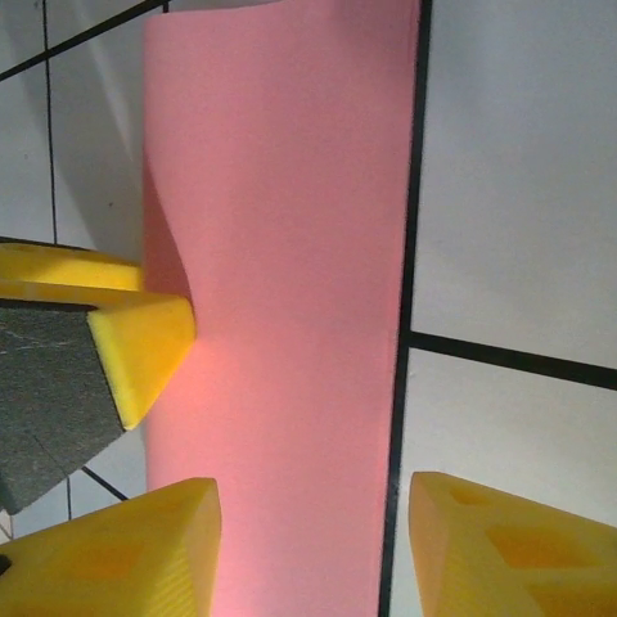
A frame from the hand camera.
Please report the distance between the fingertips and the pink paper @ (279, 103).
4.1 in away.
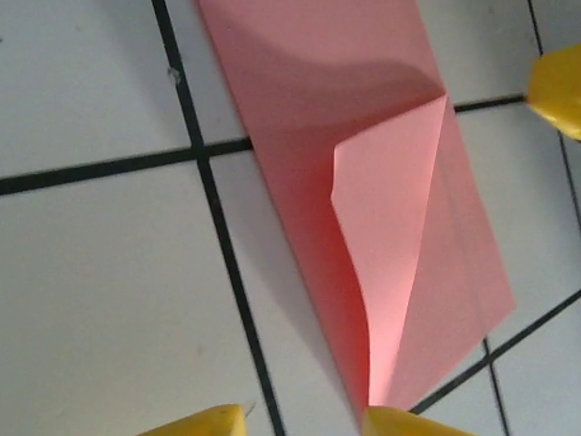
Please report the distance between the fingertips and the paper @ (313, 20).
5.1 in away.
